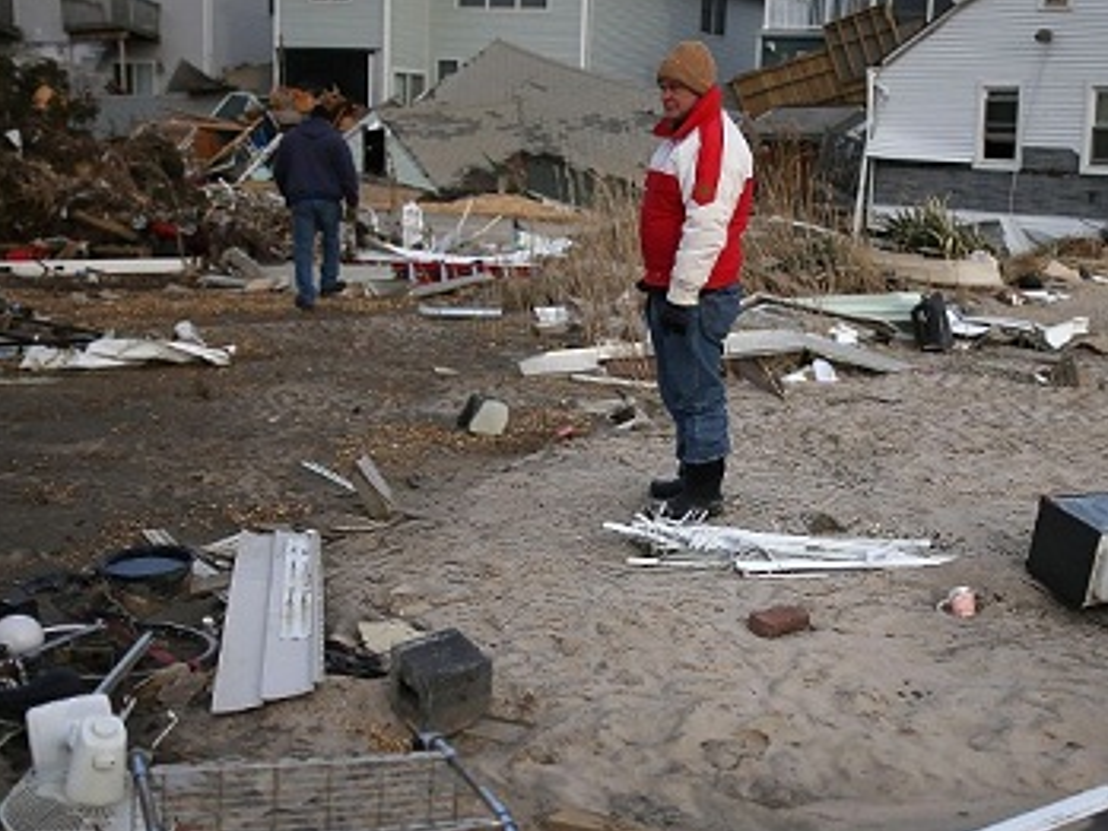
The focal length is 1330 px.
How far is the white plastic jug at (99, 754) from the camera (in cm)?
321.9
